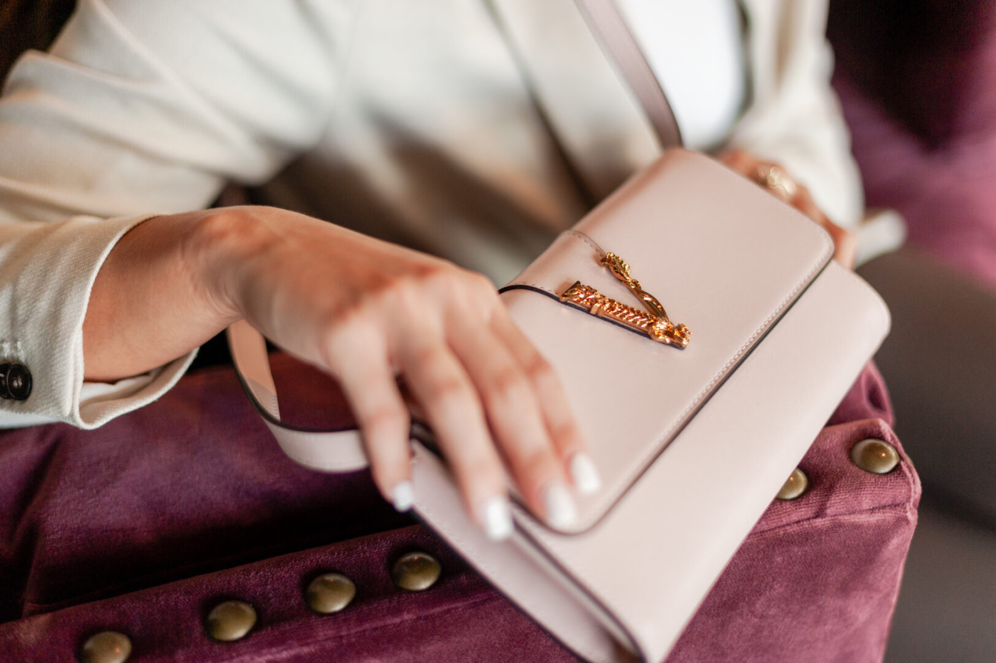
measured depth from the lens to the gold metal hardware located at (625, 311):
0.279 m
